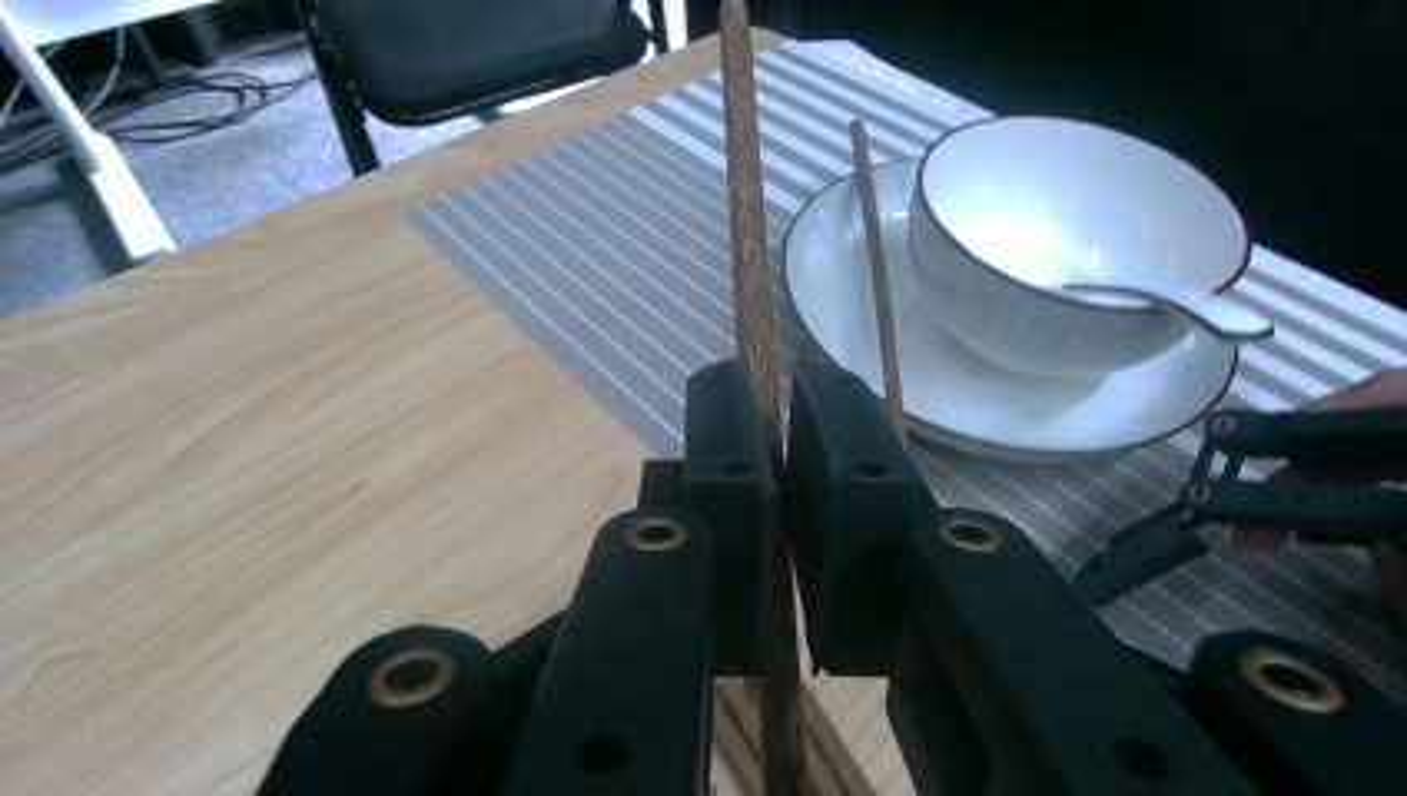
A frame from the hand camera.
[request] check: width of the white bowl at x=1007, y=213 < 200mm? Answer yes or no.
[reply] yes
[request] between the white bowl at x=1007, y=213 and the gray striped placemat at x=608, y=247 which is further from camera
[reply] Probably the gray striped placemat.
